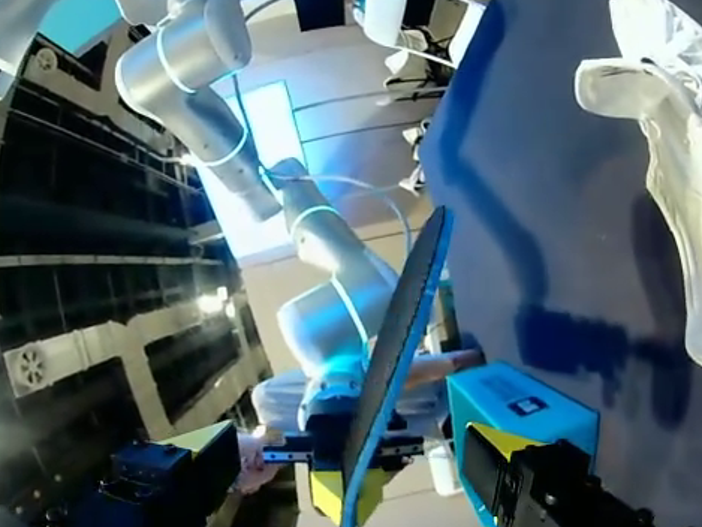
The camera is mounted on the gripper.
From where the camera is, is the spot at (107, 264) the more distant one compared to the spot at (422, 472)? Answer yes or no.
=> yes
Looking at this photo, would you say the spot at (481, 385) is nearer to the camera than the spot at (433, 145)? Answer yes or no.
=> yes
Need to know the nearer one: the spot at (371, 232) or the spot at (524, 372).
=> the spot at (524, 372)
Depth of the spot at (121, 201) from the viewer in feet?
=> 12.0 feet
Distance, the spot at (524, 372) to the spot at (107, 264) in feet?
=> 14.8 feet
